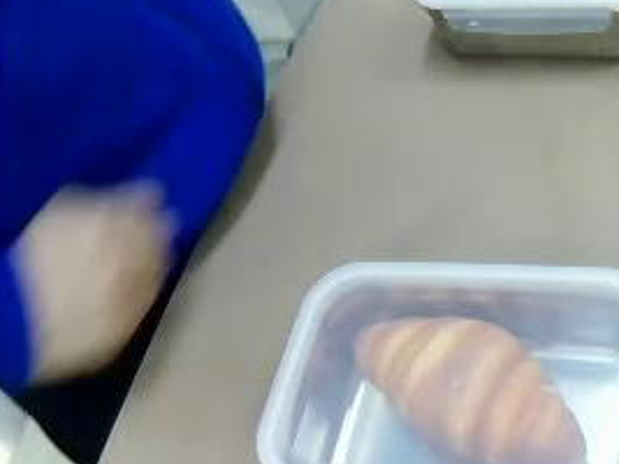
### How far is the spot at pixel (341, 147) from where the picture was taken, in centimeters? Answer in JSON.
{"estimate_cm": 62.1}

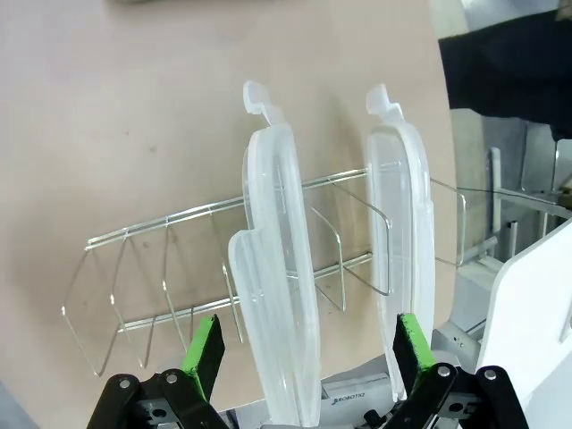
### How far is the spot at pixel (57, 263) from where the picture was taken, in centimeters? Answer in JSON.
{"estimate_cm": 24.1}

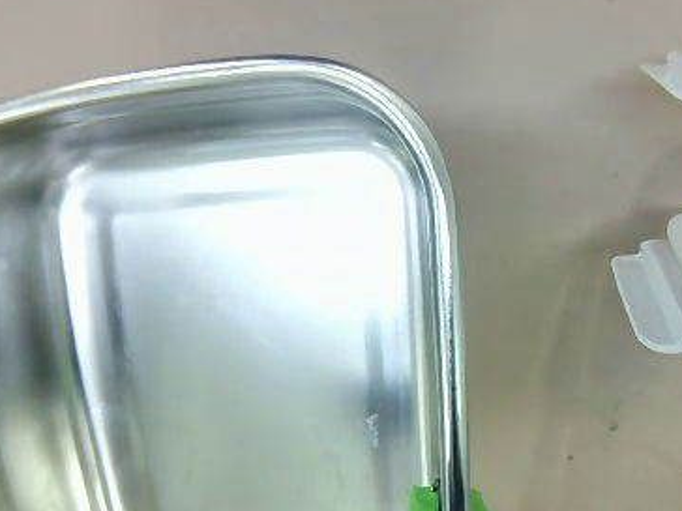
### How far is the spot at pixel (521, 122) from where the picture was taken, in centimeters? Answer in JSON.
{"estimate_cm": 30.7}

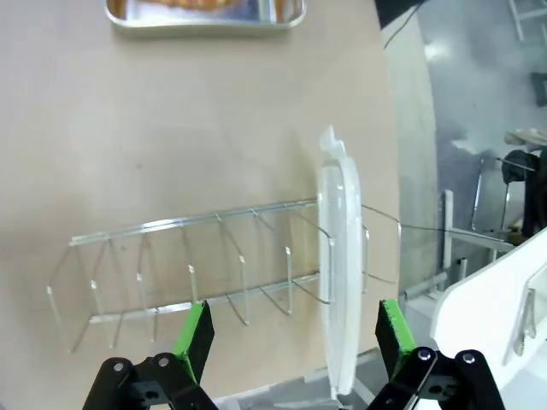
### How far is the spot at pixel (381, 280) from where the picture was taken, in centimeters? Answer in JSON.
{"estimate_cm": 39.6}

